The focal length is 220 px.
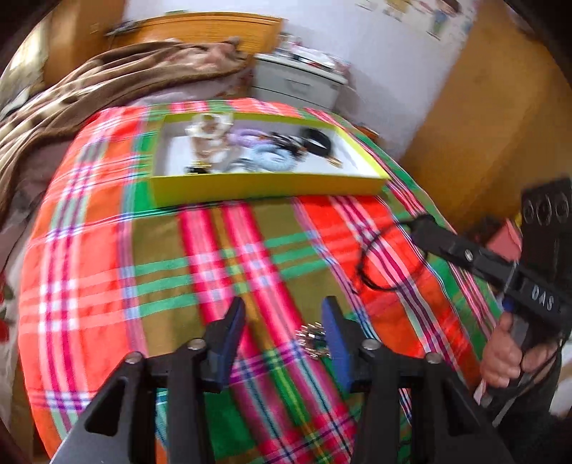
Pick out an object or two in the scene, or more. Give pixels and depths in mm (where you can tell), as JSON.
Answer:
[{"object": "wooden wardrobe", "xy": [483, 125]}, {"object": "yellow-rimmed tray", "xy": [265, 186], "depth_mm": 199}]

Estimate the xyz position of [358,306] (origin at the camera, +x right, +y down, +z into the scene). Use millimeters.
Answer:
(62, 50, 167)

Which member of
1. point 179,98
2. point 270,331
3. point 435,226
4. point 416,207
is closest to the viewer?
point 435,226

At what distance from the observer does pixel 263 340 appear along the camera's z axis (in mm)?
133

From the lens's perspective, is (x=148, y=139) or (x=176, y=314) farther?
(x=148, y=139)

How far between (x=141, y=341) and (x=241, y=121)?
291mm

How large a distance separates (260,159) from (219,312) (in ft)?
0.61

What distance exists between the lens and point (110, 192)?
0.16m

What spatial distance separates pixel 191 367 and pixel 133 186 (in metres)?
0.19

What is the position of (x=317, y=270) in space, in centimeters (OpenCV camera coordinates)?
(2.9, 2.0, 17.8)

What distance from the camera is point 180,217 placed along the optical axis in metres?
0.17

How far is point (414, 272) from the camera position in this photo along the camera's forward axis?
21.3 cm

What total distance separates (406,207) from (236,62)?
34.85 inches

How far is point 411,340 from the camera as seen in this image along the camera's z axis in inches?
6.22

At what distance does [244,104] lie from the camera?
35.4 centimetres

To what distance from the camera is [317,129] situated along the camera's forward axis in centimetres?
32.7

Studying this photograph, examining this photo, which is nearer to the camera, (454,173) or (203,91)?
(203,91)

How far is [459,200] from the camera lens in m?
0.69
